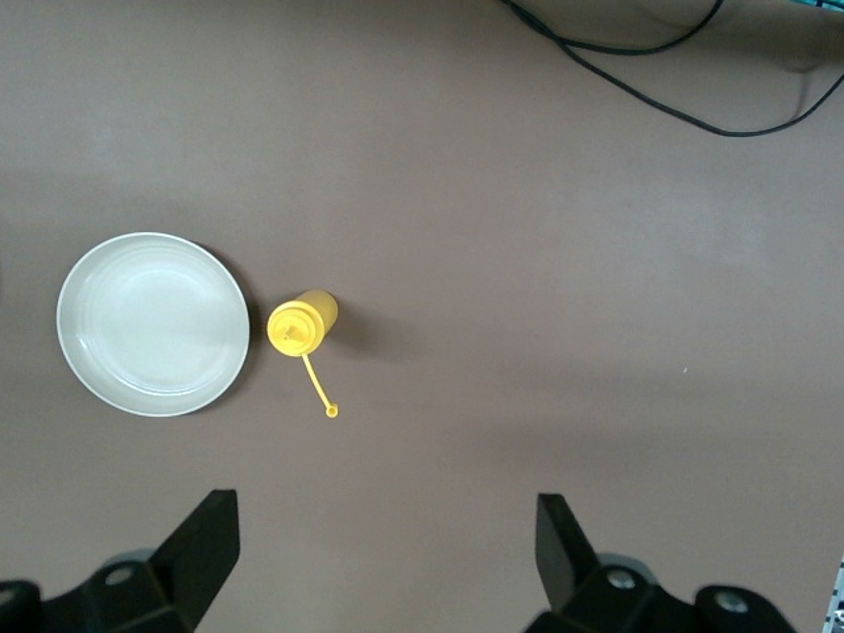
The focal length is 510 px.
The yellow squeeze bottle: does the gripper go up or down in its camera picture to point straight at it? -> up
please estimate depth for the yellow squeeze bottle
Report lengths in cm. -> roughly 42.1 cm
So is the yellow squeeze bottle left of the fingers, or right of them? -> left
